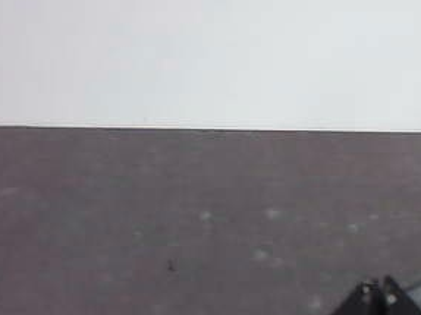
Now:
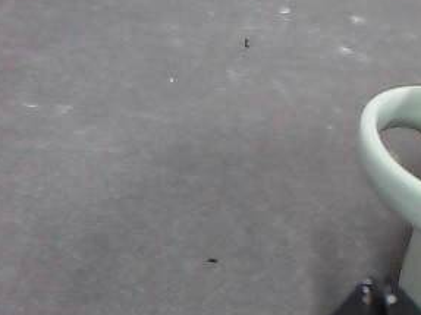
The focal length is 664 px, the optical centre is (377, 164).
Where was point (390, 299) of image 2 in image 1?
on the gripper
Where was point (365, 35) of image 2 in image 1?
[281, 233]
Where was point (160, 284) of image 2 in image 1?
out of view
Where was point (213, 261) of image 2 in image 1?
out of view
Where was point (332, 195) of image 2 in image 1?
out of view
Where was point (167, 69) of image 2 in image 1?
[99, 314]
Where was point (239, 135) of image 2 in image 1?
out of view
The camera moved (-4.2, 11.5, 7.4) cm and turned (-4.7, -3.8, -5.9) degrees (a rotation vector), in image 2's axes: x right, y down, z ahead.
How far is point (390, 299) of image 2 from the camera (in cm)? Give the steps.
Same point in image 1: it moves with the camera, so can't triangulate
Depth by eye ≈ 11.8 cm
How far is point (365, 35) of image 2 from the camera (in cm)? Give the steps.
Same point in image 1: (281, 233)
Lens distortion: small
Corrected for the turn = (281, 233) rotated by (4.7, 3.8, 5.9) degrees = (322, 170)
Disparity in y = 170 − 35 = 135 px
Pixels from centre = 170 − 164 = 6 px
Depth = (focal length × move down − pixels from centre × move ahead) / disparity = (664 × 11.5 − 6 × 7.4) / 135 = (7636 − 44.4) / 135 = 7591.6 / 135 = 56.2 cm
